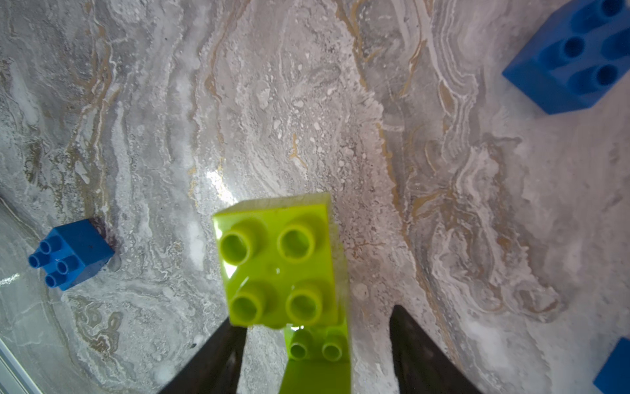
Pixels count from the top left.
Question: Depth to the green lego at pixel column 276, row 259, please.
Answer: Approx. 2.3 inches.

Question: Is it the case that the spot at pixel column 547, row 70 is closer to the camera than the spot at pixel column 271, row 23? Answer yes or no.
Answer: Yes.

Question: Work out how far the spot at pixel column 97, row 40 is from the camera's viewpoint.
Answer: Approx. 5.5 inches.

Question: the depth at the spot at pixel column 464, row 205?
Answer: Approx. 4.8 inches.

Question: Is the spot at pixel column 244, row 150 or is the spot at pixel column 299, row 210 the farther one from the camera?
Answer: The spot at pixel column 244, row 150.

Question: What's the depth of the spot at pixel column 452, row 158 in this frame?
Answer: Approx. 4.7 inches.

